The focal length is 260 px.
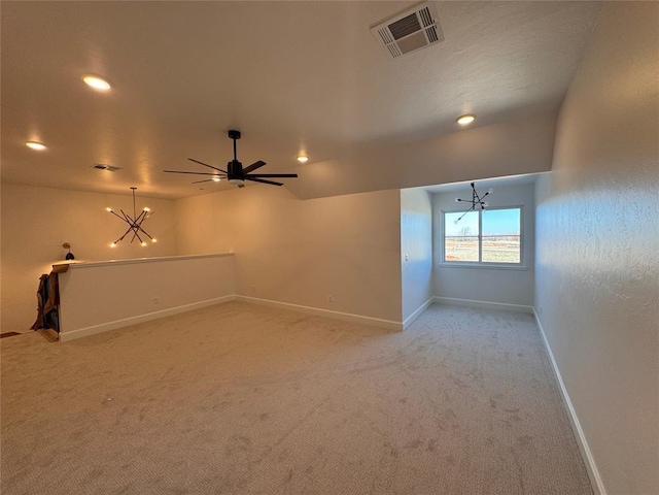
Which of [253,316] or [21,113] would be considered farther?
[253,316]

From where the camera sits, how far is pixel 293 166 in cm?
422

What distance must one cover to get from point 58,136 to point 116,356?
8.71 ft

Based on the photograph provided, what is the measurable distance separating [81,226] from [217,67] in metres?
6.42

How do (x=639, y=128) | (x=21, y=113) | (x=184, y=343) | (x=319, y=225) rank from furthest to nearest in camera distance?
(x=319, y=225) → (x=184, y=343) → (x=21, y=113) → (x=639, y=128)

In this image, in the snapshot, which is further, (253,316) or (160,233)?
(160,233)

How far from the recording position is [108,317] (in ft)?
14.1

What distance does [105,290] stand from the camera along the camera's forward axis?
14.1 ft

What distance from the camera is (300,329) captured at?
4.21m

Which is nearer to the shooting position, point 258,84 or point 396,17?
point 396,17

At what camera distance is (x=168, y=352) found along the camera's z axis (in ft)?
11.3

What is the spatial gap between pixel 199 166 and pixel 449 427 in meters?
4.54

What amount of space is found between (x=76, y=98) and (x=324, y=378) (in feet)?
10.9

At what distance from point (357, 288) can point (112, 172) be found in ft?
15.1

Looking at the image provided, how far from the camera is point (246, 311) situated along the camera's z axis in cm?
525

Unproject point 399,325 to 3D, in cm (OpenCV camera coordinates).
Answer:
(109, 122, 409)

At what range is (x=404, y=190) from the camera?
4.09 m

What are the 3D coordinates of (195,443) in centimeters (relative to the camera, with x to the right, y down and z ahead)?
(-98, 143, 191)

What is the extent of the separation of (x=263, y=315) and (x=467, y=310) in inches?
157

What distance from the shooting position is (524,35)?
1.53 m

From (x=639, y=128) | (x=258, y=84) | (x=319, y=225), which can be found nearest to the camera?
(x=639, y=128)

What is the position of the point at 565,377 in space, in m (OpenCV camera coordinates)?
(2.05, 1.13, 2.26)

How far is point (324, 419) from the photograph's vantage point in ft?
7.06
